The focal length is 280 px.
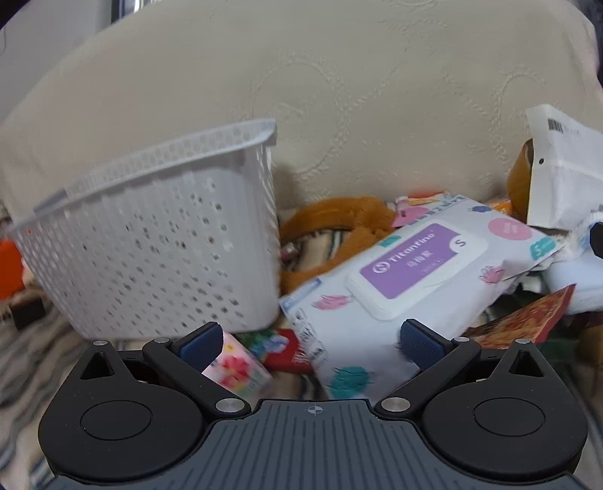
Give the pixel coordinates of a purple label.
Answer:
[411,271]

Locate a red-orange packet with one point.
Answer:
[528,320]

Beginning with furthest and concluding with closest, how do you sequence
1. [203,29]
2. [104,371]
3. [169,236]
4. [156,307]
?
[203,29] → [156,307] → [169,236] → [104,371]

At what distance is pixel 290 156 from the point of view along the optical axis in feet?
1.220

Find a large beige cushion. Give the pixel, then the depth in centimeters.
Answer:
(339, 94), 31.0 centimeters

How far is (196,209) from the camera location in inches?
6.74

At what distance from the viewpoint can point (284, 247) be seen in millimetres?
396

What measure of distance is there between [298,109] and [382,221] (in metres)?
0.179

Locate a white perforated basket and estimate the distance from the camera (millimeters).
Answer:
[158,241], 182 millimeters

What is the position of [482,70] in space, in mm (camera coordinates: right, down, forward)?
(231, -245, 260)

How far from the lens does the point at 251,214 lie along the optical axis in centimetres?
18.5

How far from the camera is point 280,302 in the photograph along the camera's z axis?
25.5cm

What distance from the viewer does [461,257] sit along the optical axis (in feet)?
0.602

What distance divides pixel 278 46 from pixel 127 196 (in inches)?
11.08

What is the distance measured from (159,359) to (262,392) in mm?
123

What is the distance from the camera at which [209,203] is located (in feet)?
0.560

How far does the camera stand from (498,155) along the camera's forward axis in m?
0.314

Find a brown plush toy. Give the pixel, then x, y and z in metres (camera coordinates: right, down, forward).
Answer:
[339, 219], at (0.039, -0.047, 0.371)

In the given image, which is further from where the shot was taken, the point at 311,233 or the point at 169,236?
the point at 311,233

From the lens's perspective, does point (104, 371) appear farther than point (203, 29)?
No

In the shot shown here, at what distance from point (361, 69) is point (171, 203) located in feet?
0.925

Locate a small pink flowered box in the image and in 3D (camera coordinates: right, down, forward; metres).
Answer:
[237, 366], at (-0.055, 0.085, 0.197)

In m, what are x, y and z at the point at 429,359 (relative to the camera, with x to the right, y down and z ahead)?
(0.050, 0.044, 0.105)
